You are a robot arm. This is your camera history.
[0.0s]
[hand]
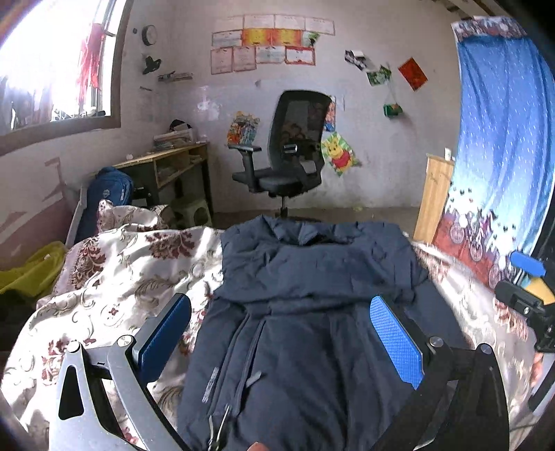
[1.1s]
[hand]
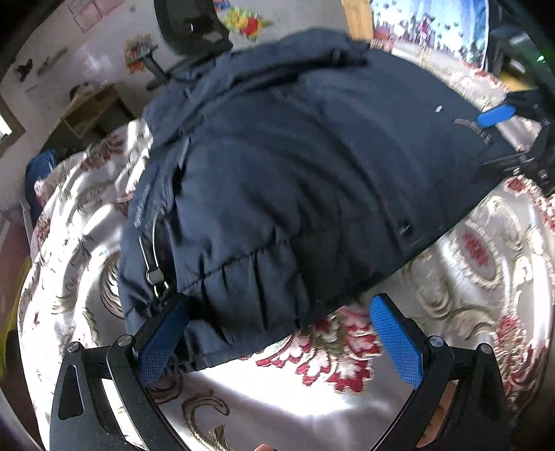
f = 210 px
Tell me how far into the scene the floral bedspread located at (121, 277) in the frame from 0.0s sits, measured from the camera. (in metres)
0.36 metres or so.

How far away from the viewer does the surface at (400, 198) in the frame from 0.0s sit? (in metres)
Roughly 2.06 metres.

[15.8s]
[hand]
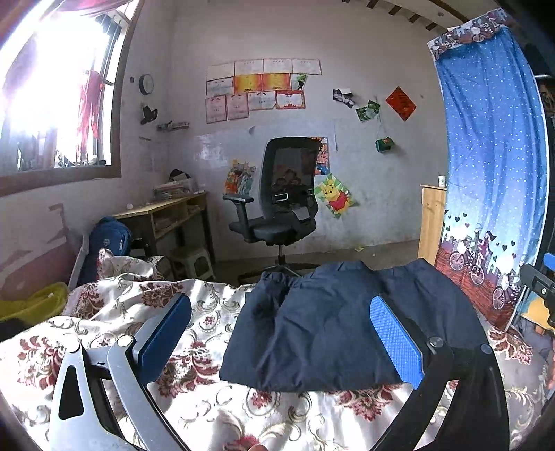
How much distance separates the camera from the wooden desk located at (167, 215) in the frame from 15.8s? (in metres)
That's 1.10 metres.

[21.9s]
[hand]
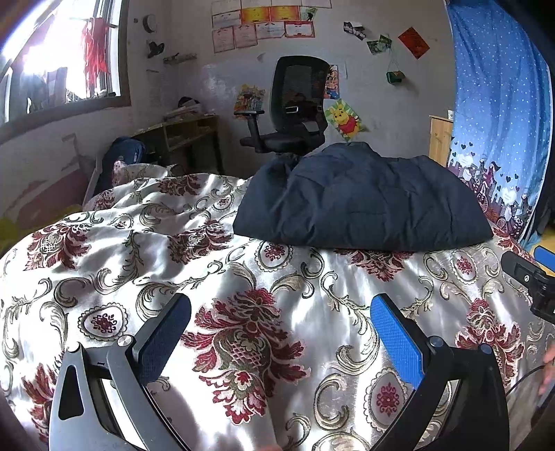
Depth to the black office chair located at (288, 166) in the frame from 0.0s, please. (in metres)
Depth: 1.07 metres.

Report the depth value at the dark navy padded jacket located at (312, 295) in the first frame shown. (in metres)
Somewhere near 0.36 metres.

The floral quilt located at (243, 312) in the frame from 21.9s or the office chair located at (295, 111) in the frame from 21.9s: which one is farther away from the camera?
Farther: the office chair

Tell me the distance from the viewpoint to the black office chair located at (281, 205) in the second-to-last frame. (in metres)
Approximately 1.13 metres.

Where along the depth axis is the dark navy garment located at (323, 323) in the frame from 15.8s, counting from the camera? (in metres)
The camera is 0.33 metres from the dark navy garment located at (323, 323) in the frame from 15.8s.

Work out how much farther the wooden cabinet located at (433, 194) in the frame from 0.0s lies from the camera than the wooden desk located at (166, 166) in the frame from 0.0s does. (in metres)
Depth difference is 0.22 metres.

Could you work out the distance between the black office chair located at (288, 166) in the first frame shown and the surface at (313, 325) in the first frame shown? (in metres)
Around 0.90 metres, point to point.

